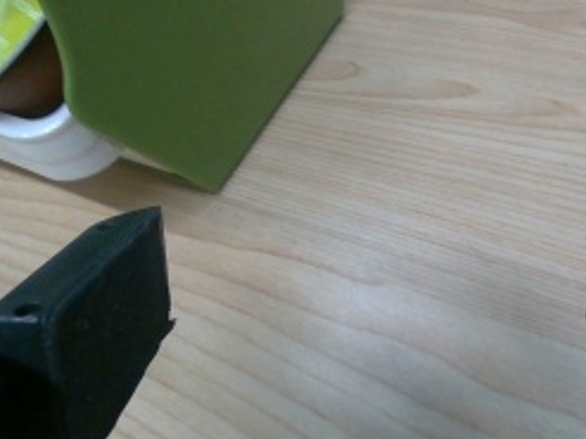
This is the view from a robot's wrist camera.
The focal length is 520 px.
> Which has the larger distance to the camera, pixel x=511, y=295 or pixel x=572, y=437?
pixel x=511, y=295
> At what distance from the camera does pixel x=383, y=288 appear? In m, please.
0.157
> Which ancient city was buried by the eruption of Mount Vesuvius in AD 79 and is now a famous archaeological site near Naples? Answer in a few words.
Pompeii
> Is the camera more than 0.28 metres away from the green box seen at x=183, y=36?
no
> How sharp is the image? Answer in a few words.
Somewhat blurry and low resolution
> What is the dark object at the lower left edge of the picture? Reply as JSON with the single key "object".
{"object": "gripper finger"}
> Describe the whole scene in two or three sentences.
A light wood-grain surface fills most of the view. At the upper left is a green box-like object with a rounded white item, something brown and something yellow-green beside it. A dark gripper finger reaches in from the lower left.
